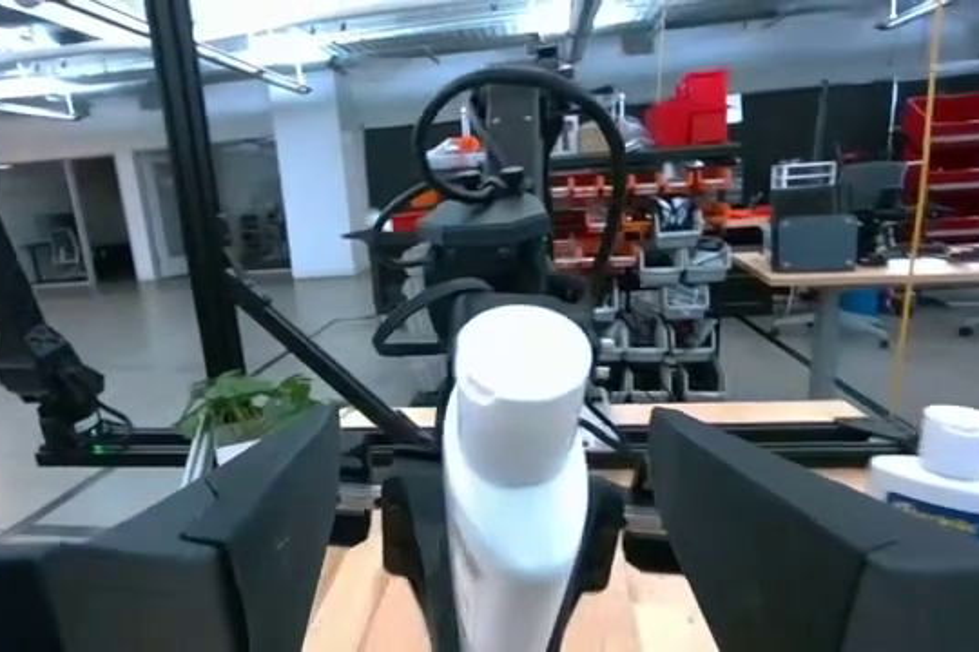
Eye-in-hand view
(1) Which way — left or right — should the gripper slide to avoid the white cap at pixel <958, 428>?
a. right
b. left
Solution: b
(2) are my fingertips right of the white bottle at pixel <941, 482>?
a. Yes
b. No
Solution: b
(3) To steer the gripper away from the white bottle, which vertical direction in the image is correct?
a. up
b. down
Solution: a
